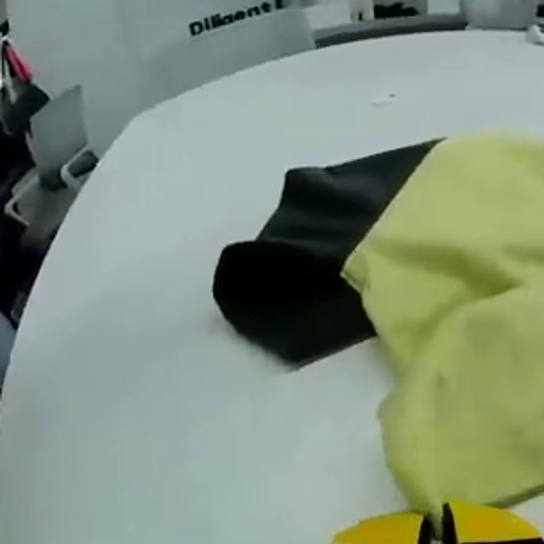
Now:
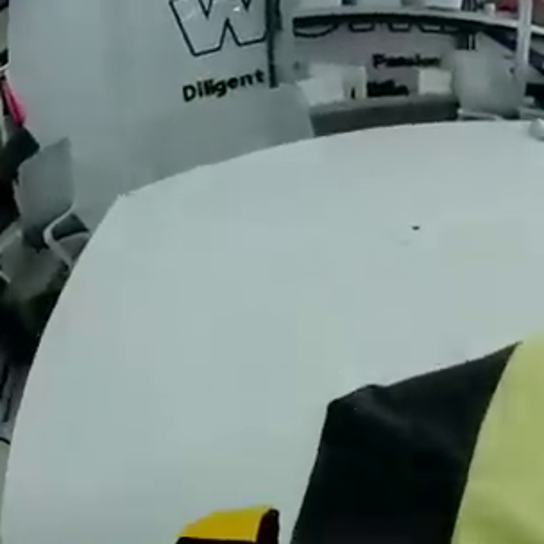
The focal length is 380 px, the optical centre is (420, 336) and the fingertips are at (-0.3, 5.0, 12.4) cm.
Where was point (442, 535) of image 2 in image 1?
[351, 245]
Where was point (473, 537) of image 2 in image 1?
[377, 250]
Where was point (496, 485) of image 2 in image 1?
[407, 218]
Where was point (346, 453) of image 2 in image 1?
[293, 207]
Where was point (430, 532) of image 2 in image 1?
[342, 246]
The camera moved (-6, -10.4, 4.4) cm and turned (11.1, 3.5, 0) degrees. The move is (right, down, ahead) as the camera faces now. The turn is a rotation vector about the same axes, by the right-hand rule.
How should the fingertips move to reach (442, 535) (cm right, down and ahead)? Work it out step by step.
In image 1: (351, 245)
Lens distortion: too large to triangulate
Depth by eye: about 16.4 cm
Right of the camera: about 1.1 cm
Down from the camera: about 9.6 cm
From the fingertips = (right, down, depth) - fingertips = (1.1, 9.6, 16.4) - (-0.3, 5.0, 12.4) = (1.4, 4.6, 4.0) cm
Is that point where the fingertips would close? no
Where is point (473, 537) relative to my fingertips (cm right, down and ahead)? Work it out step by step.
In image 1: (377, 250)
Lens distortion: too large to triangulate
Depth by eye: about 16.2 cm
Right of the camera: about 2.5 cm
Down from the camera: about 9.6 cm
From the fingertips = (right, down, depth) - fingertips = (2.5, 9.6, 16.2) - (-0.3, 5.0, 12.4) = (2.8, 4.6, 3.8) cm
Is that point where the fingertips would close? no
